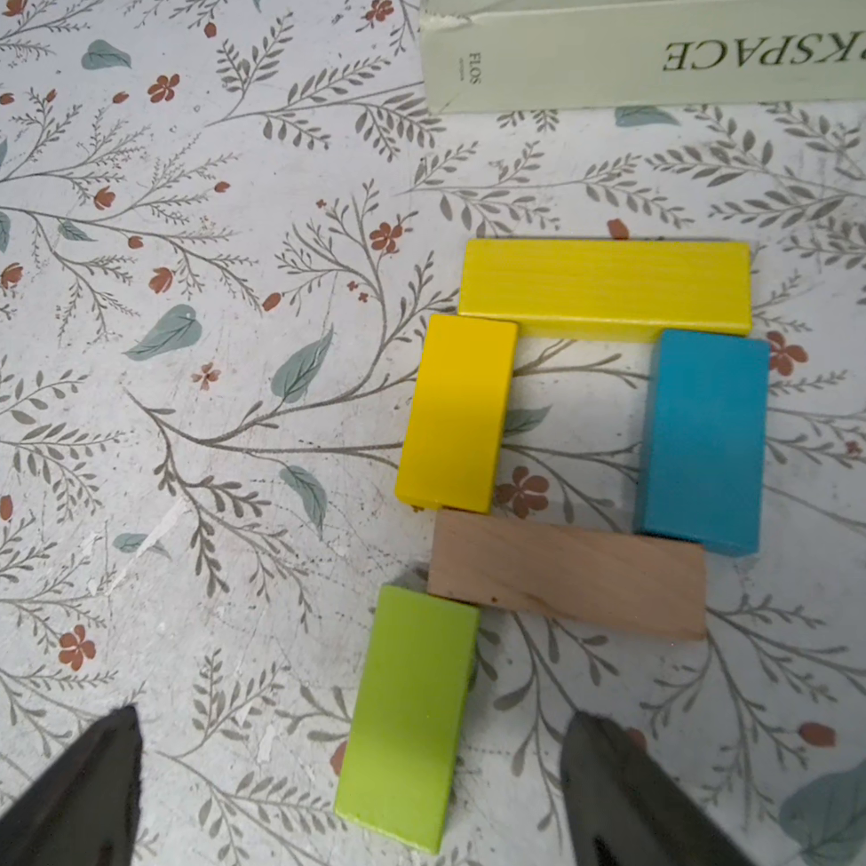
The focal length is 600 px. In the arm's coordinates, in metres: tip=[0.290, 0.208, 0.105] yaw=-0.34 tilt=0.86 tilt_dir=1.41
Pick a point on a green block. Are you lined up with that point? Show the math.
Green block: pixel (409, 718)
Where the gripper would land if it went straight down: (420, 715)
Error right in the picture ≈ -0.003 m
Error up in the picture ≈ 0.000 m
Picture right, in the arm's axes = (cos(yaw), sin(yaw)) = (cos(-0.34), sin(-0.34)) = (0.943, -0.333)
Picture up, in the arm's axes = (-sin(yaw), cos(yaw)) = (0.333, 0.943)
Move = error right × picture right + error up × picture up = -0.003 × (0.943, -0.333) + 0.000 × (0.333, 0.943) = (-0.003, 0.001) m
New position = tip + move = (0.290, 0.208) + (-0.003, 0.001) = (0.287, 0.209) m
Length of the move = √((-0.003)² + 0.001²) = 0.003 m
Lined up (within 0.02 m)? 0.003 < 0.02, so yes
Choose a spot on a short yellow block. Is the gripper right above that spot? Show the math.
Short yellow block: pixel (454, 413)
Where the gripper would land if it went straight down: (420, 715)
Error right in the picture ≈ 0.015 m
Error up in the picture ≈ 0.084 m
Picture right, in the arm's axes = (cos(yaw), sin(yaw)) = (cos(-0.34), sin(-0.34)) = (0.943, -0.333)
Picture up, in the arm's axes = (-sin(yaw), cos(yaw)) = (0.333, 0.943)
Move = error right × picture right + error up × picture up = 0.015 × (0.943, -0.333) + 0.084 × (0.333, 0.943) = (0.042, 0.074) m
New position = tip + move = (0.290, 0.208) + (0.042, 0.074) = (0.332, 0.282) m
Length of the move = √(0.042² + 0.074²) = 0.085 m
Lined up (within 0.02 m)? 0.085 ≥ 0.02, so no
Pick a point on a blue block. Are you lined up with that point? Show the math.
Blue block: pixel (703, 440)
Where the gripper would land if it went straight down: (420, 715)
Error right in the picture ≈ 0.086 m
Error up in the picture ≈ 0.071 m
Picture right, in the arm's axes = (cos(yaw), sin(yaw)) = (cos(-0.34), sin(-0.34)) = (0.943, -0.333)
Picture up, in the arm's axes = (-sin(yaw), cos(yaw)) = (0.333, 0.943)
Move = error right × picture right + error up × picture up = 0.086 × (0.943, -0.333) + 0.071 × (0.333, 0.943) = (0.105, 0.038) m
New position = tip + move = (0.290, 0.208) + (0.105, 0.038) = (0.395, 0.246) m
Length of the move = √(0.105² + 0.038²) = 0.112 m
Lined up (within 0.02 m)? 0.112 ≥ 0.02, so no
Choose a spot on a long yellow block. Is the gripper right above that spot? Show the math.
Long yellow block: pixel (603, 287)
Where the gripper would land if it went straight down: (420, 715)
Error right in the picture ≈ 0.065 m
Error up in the picture ≈ 0.122 m
Picture right, in the arm's axes = (cos(yaw), sin(yaw)) = (cos(-0.34), sin(-0.34)) = (0.943, -0.333)
Picture up, in the arm's axes = (-sin(yaw), cos(yaw)) = (0.333, 0.943)
Move = error right × picture right + error up × picture up = 0.065 × (0.943, -0.333) + 0.122 × (0.333, 0.943) = (0.102, 0.093) m
New position = tip + move = (0.290, 0.208) + (0.102, 0.093) = (0.392, 0.301) m
Length of the move = √(0.102² + 0.093²) = 0.138 m
Lined up (within 0.02 m)? 0.138 ≥ 0.02, so no
